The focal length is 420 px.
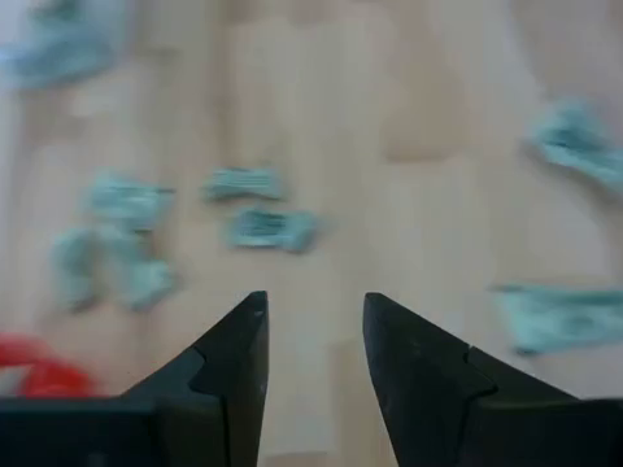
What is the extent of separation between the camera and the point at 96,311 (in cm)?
24.2

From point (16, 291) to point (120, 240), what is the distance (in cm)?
8.4

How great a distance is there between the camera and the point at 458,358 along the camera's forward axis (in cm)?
7.2

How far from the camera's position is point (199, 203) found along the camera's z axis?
0.26 m

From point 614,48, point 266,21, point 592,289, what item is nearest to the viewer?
point 592,289

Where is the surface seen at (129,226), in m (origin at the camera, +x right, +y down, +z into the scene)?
(-0.115, -0.005, 0.256)

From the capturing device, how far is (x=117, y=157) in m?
0.28

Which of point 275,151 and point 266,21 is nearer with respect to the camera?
point 275,151

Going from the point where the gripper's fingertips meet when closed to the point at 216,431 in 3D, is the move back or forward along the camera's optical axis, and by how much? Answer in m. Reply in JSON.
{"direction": "back", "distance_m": 0.057}

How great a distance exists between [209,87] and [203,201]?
0.09 meters

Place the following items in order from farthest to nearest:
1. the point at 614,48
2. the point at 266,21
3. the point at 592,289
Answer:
1. the point at 266,21
2. the point at 614,48
3. the point at 592,289

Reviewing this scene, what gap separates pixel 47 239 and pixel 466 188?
0.866 ft

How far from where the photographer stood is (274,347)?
214 mm

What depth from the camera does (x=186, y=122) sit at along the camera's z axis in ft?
0.93

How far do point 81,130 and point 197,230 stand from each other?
0.14 meters

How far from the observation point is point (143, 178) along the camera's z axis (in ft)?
0.89

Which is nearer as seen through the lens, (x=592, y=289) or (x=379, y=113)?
(x=592, y=289)

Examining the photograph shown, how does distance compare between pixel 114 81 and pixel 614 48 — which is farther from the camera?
pixel 114 81

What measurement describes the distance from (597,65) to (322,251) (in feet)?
0.59

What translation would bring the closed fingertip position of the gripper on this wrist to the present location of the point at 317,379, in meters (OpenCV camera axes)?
(0.001, 0.051, 0.095)

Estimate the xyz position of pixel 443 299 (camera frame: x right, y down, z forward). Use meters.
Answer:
(0.063, 0.032, 0.208)

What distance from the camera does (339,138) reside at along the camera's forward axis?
0.829ft

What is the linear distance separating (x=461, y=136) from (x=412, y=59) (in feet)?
0.21

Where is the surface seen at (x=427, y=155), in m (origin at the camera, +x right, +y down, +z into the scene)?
(0.063, -0.043, 0.238)

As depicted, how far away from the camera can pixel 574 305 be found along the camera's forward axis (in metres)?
0.19

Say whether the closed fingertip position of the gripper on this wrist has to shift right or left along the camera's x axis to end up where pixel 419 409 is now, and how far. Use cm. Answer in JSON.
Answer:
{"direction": "right", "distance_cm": 1.8}

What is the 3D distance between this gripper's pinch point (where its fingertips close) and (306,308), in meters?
0.11
